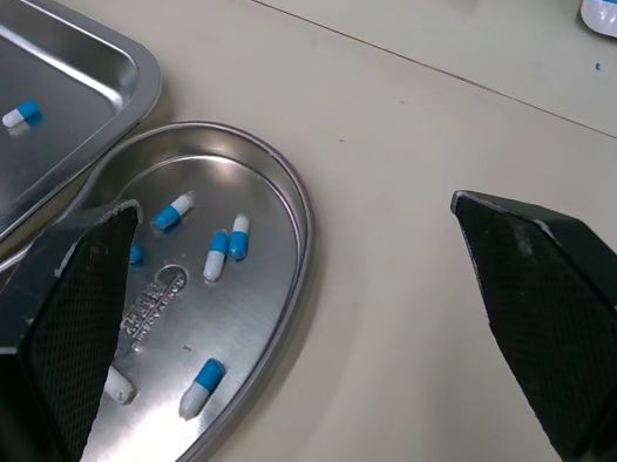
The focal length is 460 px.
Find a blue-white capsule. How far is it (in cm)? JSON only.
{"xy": [238, 238], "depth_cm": 20.1}
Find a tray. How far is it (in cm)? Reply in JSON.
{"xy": [93, 81], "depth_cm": 27.4}
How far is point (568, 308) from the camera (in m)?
0.07
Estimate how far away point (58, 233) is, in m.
0.07
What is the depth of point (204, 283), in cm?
19.6
